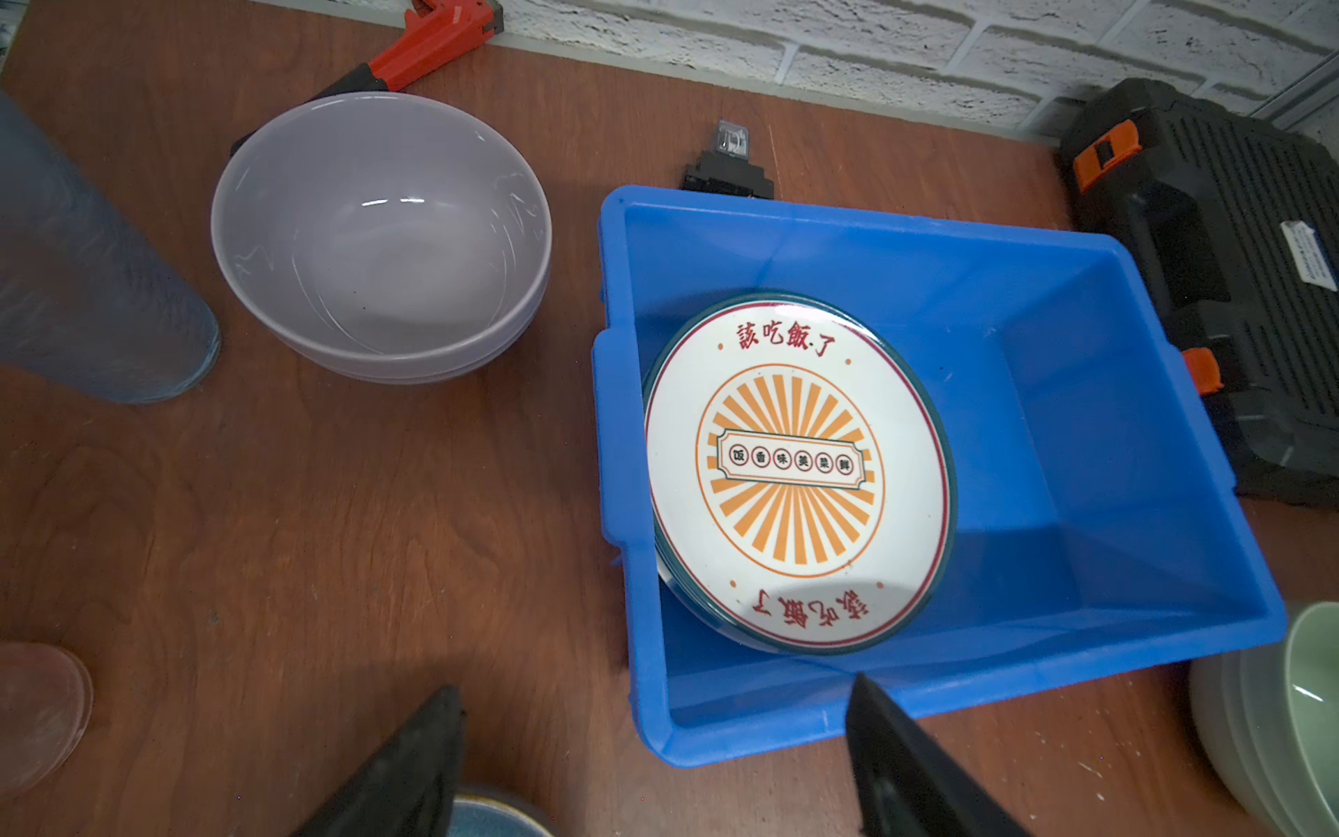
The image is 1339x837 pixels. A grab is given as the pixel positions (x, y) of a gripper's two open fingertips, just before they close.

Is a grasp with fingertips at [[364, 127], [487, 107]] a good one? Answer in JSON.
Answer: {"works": false, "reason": "finger_hits_object"}

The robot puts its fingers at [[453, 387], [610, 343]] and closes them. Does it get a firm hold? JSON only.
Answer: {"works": false, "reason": "finger_hits_object"}

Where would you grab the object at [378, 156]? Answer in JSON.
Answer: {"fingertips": [[409, 277], [555, 255]]}

